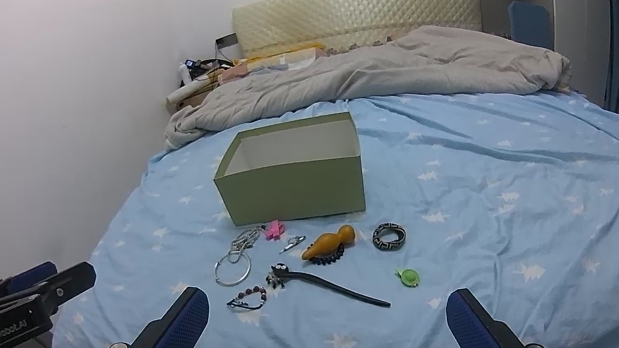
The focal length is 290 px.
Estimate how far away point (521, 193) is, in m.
0.429
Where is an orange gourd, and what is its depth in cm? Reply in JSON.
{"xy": [328, 245], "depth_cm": 40.4}
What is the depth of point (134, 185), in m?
1.279
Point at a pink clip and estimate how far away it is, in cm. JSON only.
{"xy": [275, 230], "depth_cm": 46.6}
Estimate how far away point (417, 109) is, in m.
0.761
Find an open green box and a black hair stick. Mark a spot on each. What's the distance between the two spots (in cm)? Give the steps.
Open green box: at (295, 186), depth ≈ 45.3 cm
Black hair stick: at (332, 281), depth ≈ 37.6 cm
Offset in the image plane ≈ 14.5 cm
Depth offset = 45.3 - 37.6 = 7.7 cm
Straight-line distance = √(offset in the image plane² + depth offset²) = √(14.5² + 7.7²) = 16.4 cm
